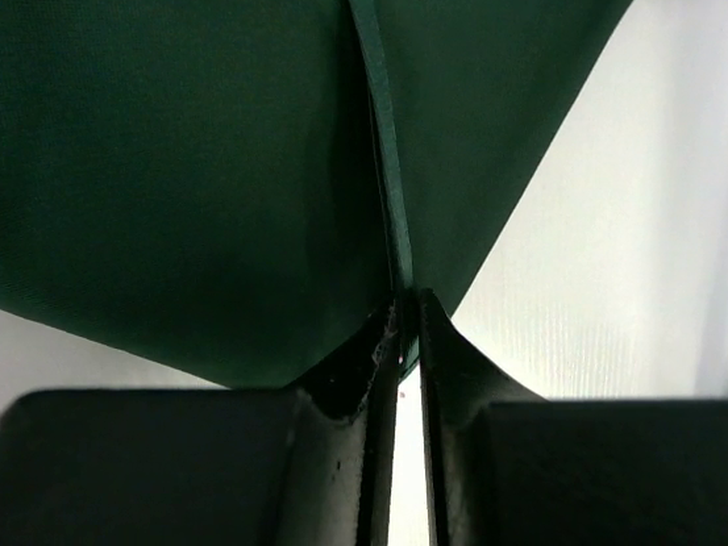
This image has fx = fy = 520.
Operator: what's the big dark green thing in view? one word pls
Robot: Cloth
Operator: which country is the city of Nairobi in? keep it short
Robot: Kenya, in East Africa
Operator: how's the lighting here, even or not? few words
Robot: Uneven, dark with bright right side
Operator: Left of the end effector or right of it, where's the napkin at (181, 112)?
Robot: left
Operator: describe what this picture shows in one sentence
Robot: Two black gripper fingers are at a raised fold in a dark green cloth lying on a white surface.
